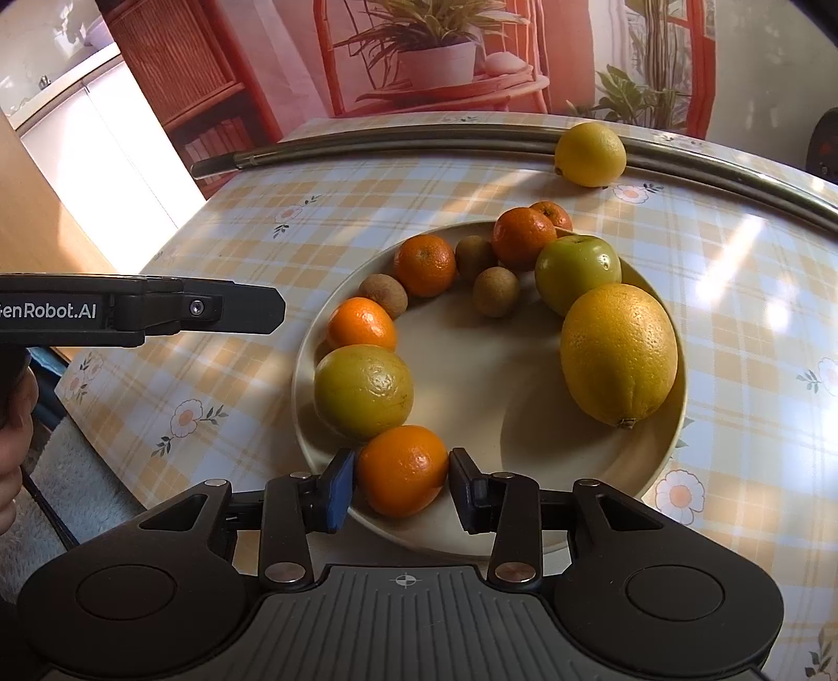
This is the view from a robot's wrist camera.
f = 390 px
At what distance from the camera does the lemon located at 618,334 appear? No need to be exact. 0.13 meters
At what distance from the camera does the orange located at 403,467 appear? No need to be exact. 0.12 meters
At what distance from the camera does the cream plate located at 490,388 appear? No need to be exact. 0.19 meters
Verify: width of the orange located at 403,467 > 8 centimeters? no
